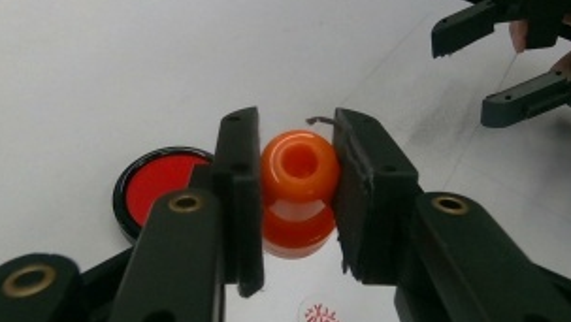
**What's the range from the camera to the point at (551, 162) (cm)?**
~30.8 centimeters

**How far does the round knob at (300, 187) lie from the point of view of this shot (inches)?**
~4.0 inches

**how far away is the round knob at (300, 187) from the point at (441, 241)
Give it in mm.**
~41 millimeters

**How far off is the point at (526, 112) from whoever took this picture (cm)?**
~22.7 centimeters

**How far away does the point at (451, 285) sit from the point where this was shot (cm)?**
~6.3 centimeters

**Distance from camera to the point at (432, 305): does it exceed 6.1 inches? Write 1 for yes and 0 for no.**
0

